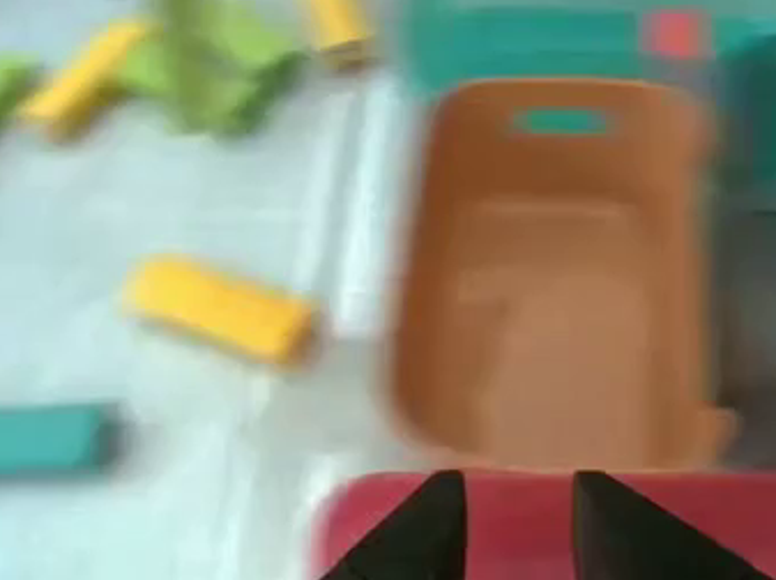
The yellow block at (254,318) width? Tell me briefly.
About 25 mm across.
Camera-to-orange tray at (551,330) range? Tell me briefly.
The depth is 295 mm.
